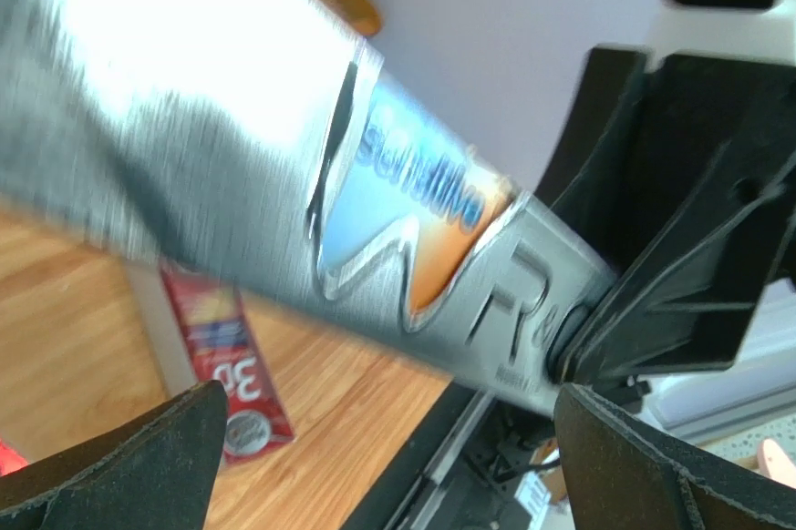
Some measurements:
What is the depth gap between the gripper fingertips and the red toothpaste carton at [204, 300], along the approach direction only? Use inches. roughly 7.4 inches
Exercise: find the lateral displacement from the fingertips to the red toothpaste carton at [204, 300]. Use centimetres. left by 12.8 centimetres
